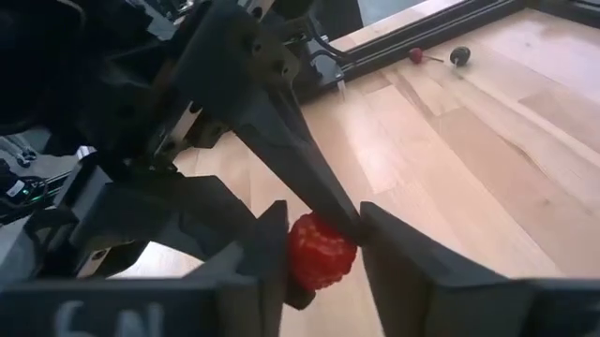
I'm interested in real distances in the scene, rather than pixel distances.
**Question:** What's the spatial distance between the point at (510, 125) and the point at (356, 180)?
**Answer:** 6.8 in.

**Question:** what depth is the red berry @ (321, 252) at
**Answer:** 3.7 in.

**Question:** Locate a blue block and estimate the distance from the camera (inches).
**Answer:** No blue block in view.

